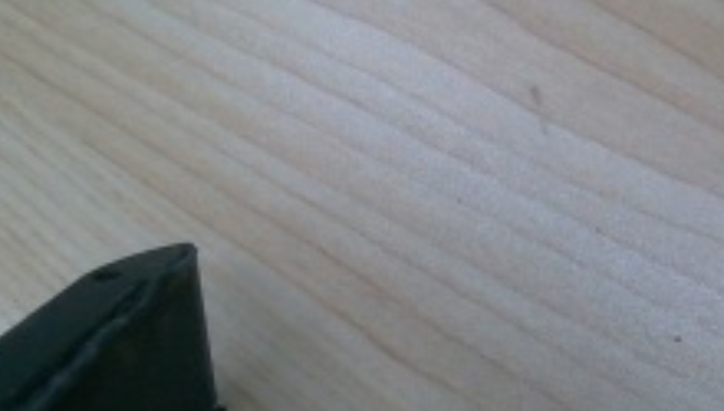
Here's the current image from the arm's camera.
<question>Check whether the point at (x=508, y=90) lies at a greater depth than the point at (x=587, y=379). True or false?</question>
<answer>True</answer>
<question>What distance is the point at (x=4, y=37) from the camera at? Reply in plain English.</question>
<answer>Looking through the camera, the point at (x=4, y=37) is about 14 centimeters away.</answer>
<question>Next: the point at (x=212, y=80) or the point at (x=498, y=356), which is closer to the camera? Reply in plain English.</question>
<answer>Checking the point at (x=212, y=80) against the point at (x=498, y=356), the one with less depth is the point at (x=498, y=356).</answer>
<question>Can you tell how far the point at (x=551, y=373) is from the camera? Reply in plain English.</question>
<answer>From where the picture was taken, the point at (x=551, y=373) is about 9 centimeters away.</answer>
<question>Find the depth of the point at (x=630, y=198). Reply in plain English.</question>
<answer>The photo places the point at (x=630, y=198) at a depth of 10 centimeters.</answer>
